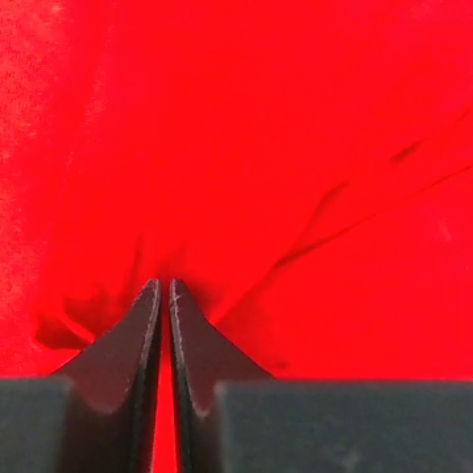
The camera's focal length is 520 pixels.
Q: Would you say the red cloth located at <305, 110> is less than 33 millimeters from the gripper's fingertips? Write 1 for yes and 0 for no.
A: 0
